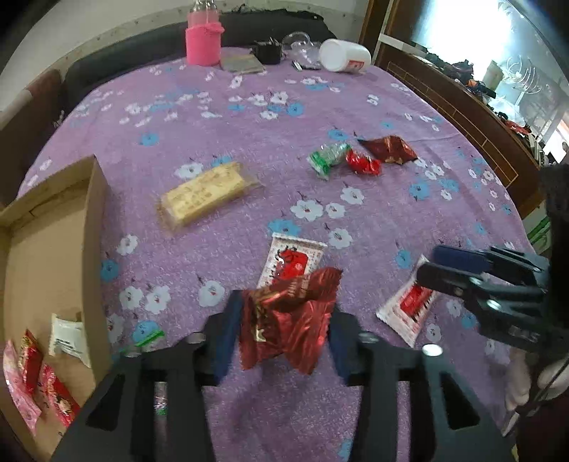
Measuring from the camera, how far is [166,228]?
0.158 m

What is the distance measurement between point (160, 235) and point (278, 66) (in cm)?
44.5

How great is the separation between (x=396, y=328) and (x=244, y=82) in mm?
403

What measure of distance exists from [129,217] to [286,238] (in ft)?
0.457

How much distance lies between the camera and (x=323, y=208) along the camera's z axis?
0.606 ft

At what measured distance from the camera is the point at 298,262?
0.146 m

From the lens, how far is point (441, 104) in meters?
0.684

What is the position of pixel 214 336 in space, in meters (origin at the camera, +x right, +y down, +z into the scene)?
(-0.026, 0.038, 0.077)

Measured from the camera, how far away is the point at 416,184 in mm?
220

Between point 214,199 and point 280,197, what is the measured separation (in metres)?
0.056

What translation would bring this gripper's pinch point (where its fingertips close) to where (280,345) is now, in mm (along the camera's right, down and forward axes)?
(-1, 16, -36)

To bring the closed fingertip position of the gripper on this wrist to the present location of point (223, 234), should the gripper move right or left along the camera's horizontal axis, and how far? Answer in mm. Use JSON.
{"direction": "left", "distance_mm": 44}

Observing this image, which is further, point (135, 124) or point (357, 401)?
point (135, 124)

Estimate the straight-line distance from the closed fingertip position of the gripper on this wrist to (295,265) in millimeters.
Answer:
24

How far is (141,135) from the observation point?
0.705 ft

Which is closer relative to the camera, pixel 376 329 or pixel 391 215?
pixel 376 329

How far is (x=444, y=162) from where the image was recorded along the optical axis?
0.262 meters

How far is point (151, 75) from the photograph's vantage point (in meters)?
0.334

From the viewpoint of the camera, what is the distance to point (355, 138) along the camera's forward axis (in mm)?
242

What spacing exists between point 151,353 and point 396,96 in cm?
57.2

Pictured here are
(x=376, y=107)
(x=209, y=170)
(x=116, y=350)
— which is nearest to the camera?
(x=116, y=350)

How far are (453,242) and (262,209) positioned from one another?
20.5 cm

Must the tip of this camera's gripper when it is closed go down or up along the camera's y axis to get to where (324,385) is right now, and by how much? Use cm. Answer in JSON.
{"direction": "down", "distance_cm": 5.9}

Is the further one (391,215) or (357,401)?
(391,215)

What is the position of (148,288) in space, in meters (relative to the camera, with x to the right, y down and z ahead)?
(-0.096, 0.036, 0.133)

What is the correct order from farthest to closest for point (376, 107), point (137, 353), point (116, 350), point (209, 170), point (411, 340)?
point (376, 107) > point (209, 170) > point (411, 340) > point (116, 350) > point (137, 353)

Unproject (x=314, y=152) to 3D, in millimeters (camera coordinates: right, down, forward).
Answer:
(33, -86, 205)
